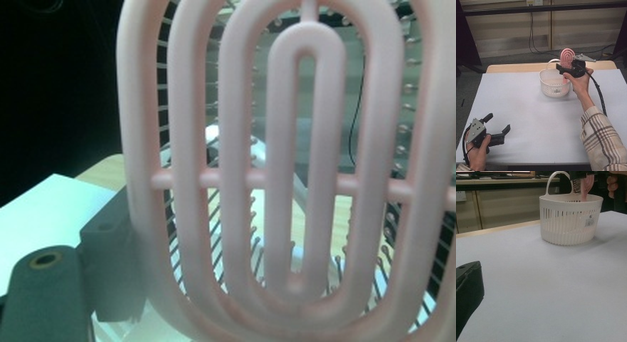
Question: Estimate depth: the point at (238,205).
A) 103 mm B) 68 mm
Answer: B

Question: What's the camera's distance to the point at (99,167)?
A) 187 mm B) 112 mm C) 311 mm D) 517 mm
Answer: D

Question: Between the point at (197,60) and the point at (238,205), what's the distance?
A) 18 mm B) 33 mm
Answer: B

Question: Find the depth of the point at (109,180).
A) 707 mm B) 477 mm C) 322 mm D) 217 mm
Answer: B

